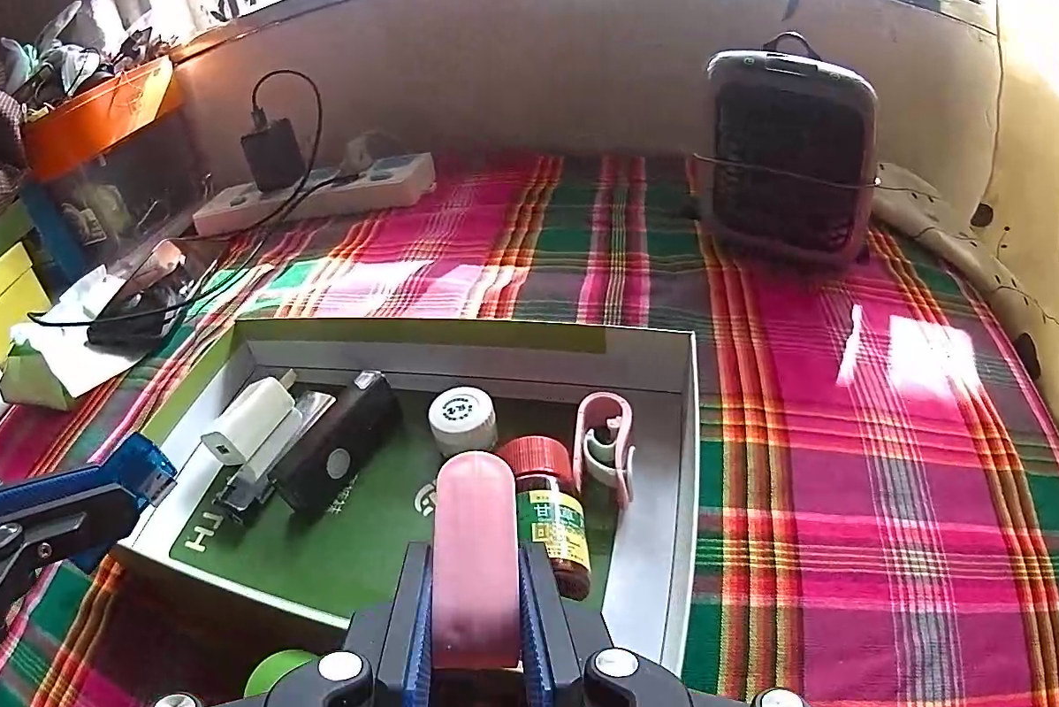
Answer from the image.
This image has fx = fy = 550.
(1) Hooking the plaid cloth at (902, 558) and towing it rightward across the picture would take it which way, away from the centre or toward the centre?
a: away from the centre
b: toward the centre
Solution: a
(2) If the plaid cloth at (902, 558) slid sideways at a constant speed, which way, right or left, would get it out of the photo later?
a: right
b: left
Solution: b
